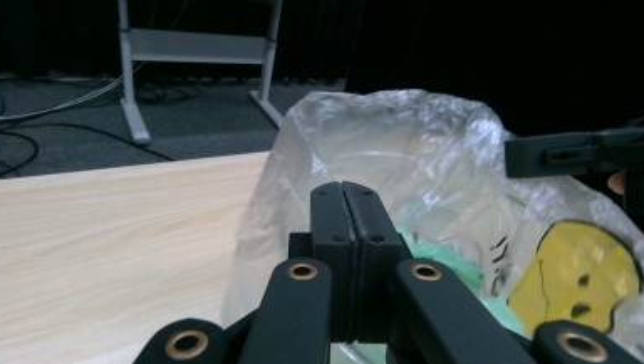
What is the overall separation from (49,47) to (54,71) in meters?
0.123

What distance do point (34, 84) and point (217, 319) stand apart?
83.49 inches

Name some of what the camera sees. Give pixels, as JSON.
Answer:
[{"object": "clear plastic bag", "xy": [421, 145]}]

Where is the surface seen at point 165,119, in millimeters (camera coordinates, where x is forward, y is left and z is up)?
(1831, 801, 317)

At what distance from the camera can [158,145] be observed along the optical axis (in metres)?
1.636

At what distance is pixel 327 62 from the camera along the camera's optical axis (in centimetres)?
264.6

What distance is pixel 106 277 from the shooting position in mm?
290

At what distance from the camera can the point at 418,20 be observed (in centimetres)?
130.6

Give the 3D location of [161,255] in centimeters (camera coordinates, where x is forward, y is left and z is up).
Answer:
(32.1, 14.4, -6.6)

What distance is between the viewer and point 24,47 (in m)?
1.727

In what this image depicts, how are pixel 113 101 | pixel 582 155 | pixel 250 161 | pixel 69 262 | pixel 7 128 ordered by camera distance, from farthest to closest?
pixel 113 101 → pixel 7 128 → pixel 250 161 → pixel 69 262 → pixel 582 155

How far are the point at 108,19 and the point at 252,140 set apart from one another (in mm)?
975

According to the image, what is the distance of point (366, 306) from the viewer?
0.081 meters

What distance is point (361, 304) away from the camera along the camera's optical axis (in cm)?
8.1

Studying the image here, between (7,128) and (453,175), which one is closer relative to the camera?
(453,175)

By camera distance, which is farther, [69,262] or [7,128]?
[7,128]

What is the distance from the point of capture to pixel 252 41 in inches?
77.56

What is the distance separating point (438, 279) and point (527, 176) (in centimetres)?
17.3
